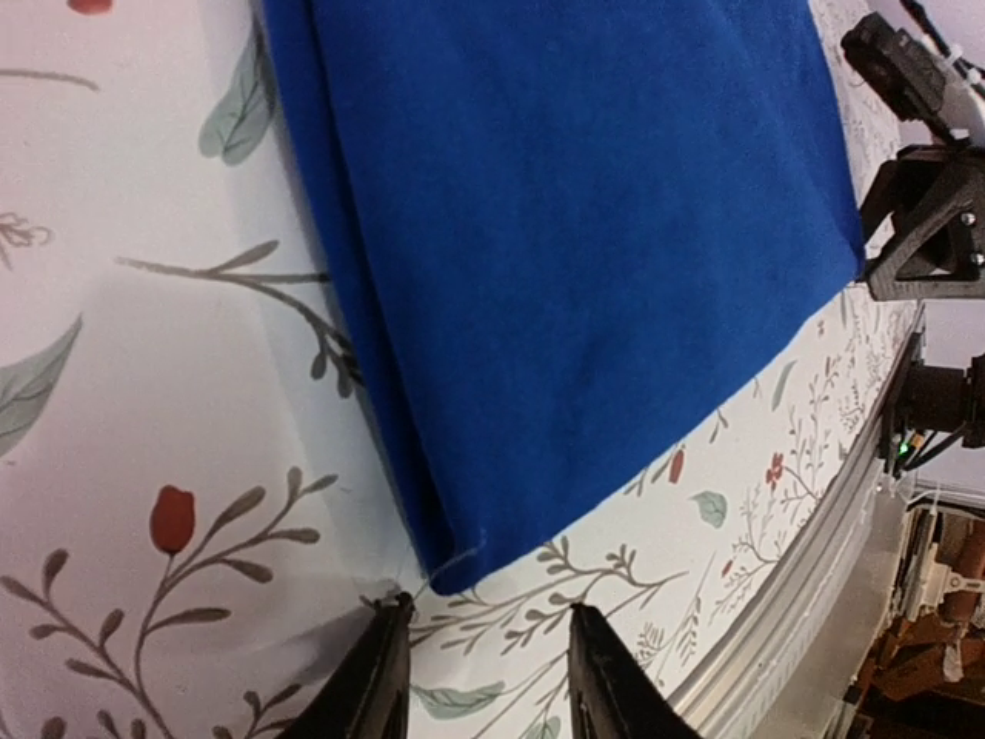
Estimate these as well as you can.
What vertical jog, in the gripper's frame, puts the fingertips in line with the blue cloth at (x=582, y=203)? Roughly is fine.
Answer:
up by 7 centimetres
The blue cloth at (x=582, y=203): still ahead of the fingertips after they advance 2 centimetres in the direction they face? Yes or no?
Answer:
yes
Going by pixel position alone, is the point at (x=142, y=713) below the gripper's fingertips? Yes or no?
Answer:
yes
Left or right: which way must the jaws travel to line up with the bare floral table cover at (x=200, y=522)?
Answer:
left
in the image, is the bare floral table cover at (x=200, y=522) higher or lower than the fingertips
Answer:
higher
